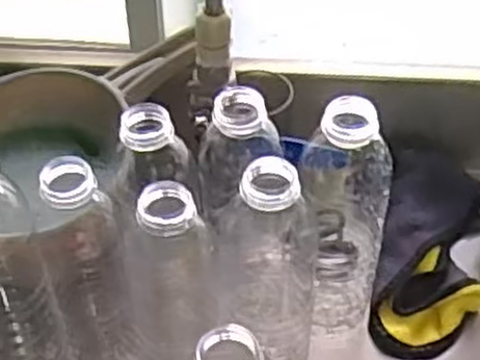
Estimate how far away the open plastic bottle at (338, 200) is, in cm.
55.3
